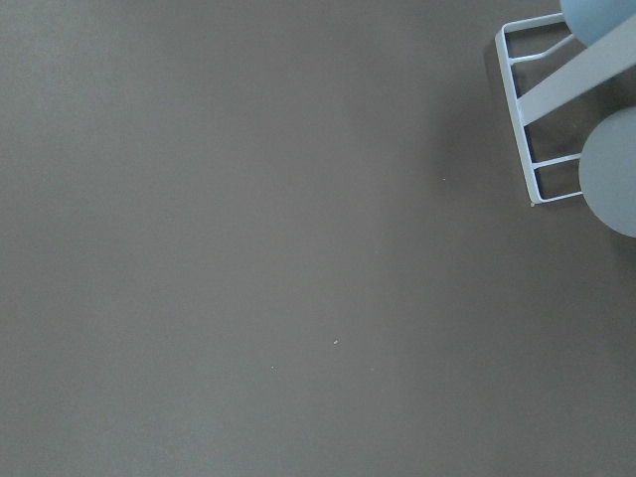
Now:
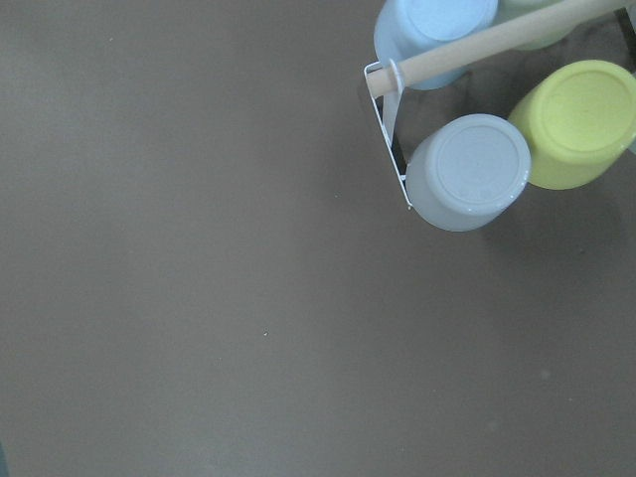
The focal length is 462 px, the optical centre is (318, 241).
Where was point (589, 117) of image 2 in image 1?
out of view
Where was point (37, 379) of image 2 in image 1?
[25, 376]
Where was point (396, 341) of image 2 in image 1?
[499, 363]
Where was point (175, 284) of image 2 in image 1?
[227, 269]
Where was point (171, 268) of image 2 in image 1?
[224, 249]
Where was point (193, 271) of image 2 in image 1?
[252, 255]
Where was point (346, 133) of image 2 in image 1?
[465, 104]
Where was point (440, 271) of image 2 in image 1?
[562, 284]
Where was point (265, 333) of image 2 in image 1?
[338, 341]
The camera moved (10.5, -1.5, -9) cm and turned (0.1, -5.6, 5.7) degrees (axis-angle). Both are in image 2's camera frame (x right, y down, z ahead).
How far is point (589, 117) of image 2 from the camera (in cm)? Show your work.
Match in image 1: out of view, so can't triangulate
Estimated depth ≈ 24.8 cm
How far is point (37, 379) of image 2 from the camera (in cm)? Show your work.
Match in image 1: (25, 376)
Lens distortion: small
Without the rotation = (25, 376) rotated by (-0.1, 5.6, -5.7) degrees = (98, 395)
Parallax in x = 98 − 37 = 61 px
Pixels from centre = 98 − 318 = -220 px
Depth = (focal length × move right − pixels from centre × move ahead) / parallax = (462 × 10.5 − (-220) × (-9)) / 61 = (4851 − 1980) / 61 = 2871 / 61 = 47.1 cm
